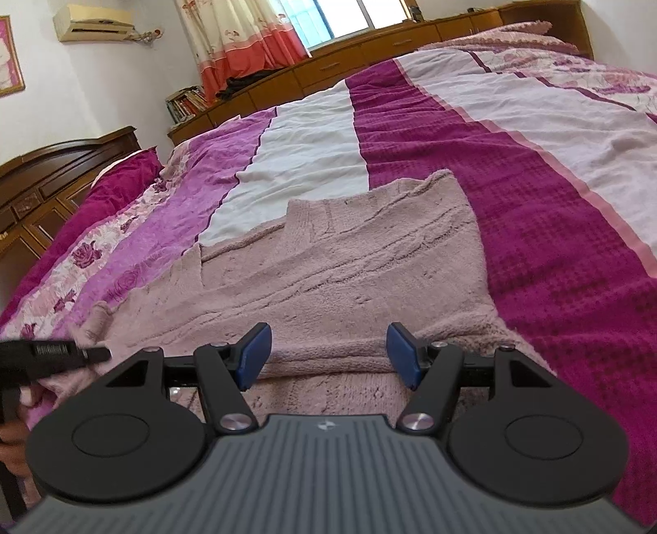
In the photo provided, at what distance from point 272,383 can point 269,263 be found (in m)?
0.143

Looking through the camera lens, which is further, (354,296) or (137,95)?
(137,95)

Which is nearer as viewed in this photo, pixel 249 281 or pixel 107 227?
pixel 249 281

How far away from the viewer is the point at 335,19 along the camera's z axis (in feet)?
7.004

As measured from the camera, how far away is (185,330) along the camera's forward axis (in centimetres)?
25.7

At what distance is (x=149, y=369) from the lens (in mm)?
71

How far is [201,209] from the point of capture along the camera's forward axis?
61.0cm

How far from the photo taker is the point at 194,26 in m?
1.888

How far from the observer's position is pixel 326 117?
77.6cm

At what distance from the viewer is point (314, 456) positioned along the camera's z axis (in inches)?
1.87

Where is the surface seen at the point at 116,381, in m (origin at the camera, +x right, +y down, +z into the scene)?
(-0.058, 0.032, 0.065)

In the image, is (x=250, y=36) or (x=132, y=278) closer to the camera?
(x=132, y=278)

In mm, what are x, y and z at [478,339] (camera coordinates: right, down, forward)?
(73, 36, 134)

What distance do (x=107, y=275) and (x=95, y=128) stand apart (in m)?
1.612

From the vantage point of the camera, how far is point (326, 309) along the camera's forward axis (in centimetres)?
20.3

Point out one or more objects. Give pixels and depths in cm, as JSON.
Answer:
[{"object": "striped bedspread", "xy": [535, 206], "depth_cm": 19.4}, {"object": "sweater", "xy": [349, 280], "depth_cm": 21.9}]

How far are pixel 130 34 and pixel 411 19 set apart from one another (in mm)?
2503

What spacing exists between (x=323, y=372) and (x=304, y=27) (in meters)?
3.026
